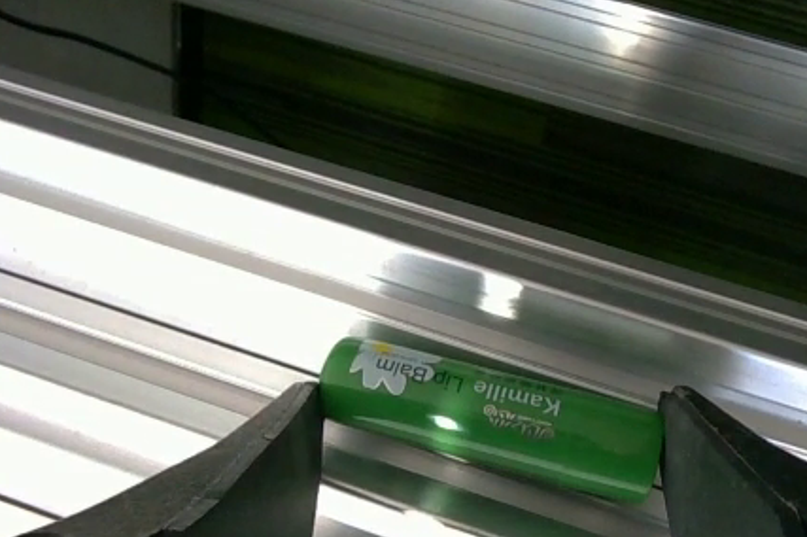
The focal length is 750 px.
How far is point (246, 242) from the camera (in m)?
0.16
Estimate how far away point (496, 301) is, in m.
0.15
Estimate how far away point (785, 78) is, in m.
0.56
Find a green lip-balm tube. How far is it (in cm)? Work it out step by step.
Location: (583, 441)
Edges: (322, 375), (658, 459)
Size in pixels = √((658 − 322)² + (459 − 375)²) = 346 px
Actual size ≈ 6.5 cm
Distance from the camera = focal length × actual size / size in pixels = 750 × 6.5 / 346 = 14.1 cm
